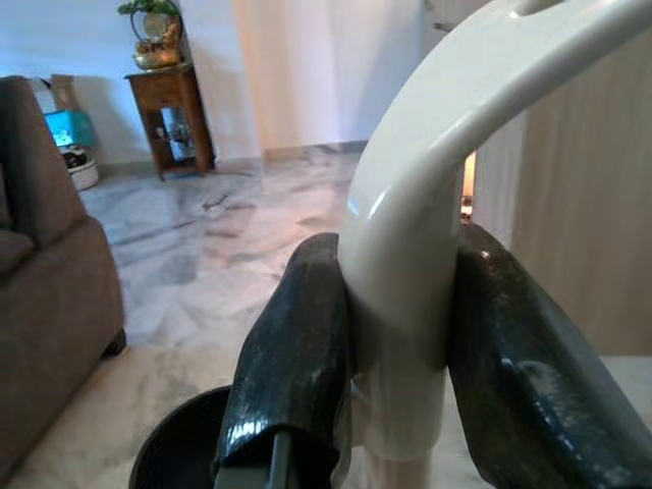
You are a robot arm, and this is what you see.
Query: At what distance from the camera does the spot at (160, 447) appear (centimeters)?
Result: 68.2
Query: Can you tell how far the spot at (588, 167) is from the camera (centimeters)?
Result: 84.6
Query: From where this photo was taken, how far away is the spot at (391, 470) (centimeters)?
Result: 9.9
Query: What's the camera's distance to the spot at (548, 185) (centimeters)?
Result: 87.1
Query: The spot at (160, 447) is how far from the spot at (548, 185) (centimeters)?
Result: 89.2
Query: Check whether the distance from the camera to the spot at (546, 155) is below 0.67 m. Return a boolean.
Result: False
